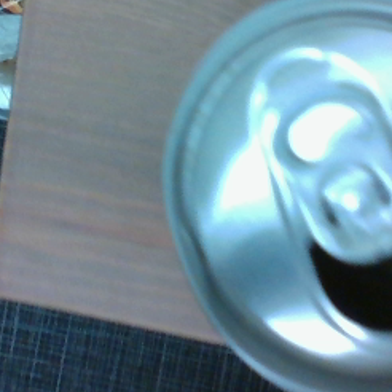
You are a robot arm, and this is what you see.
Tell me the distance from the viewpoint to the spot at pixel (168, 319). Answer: 29.3cm.
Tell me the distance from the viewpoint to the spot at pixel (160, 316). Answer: 29.3cm.
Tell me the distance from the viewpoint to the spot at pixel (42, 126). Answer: 28.7cm.
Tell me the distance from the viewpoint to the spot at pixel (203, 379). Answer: 107.7cm.
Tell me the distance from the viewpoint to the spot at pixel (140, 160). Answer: 28.5cm.
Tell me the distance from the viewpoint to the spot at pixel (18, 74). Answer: 28.5cm.
